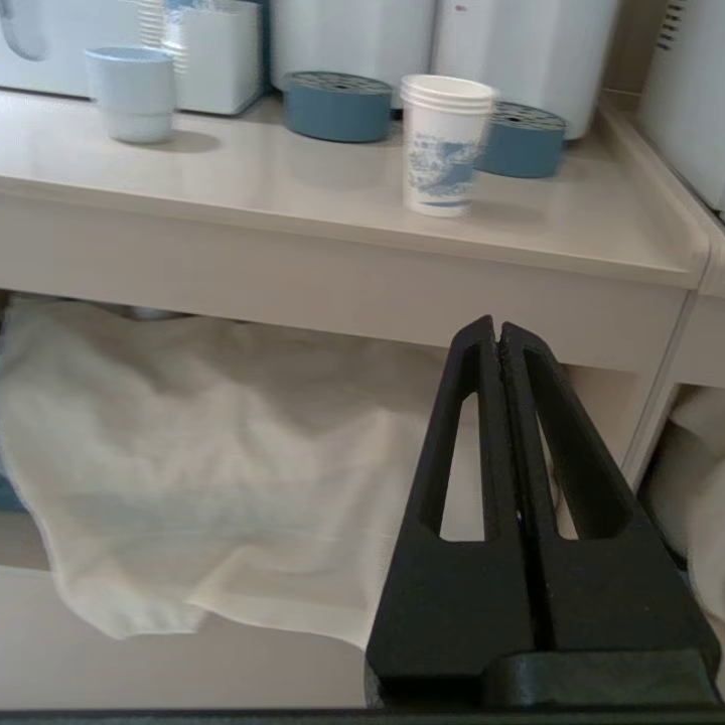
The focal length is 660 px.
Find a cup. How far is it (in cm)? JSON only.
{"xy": [446, 102], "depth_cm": 49.6}
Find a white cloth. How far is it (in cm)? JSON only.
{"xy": [209, 439], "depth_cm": 78.5}
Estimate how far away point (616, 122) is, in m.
0.85
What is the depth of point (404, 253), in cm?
53.1
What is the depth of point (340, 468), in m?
0.78
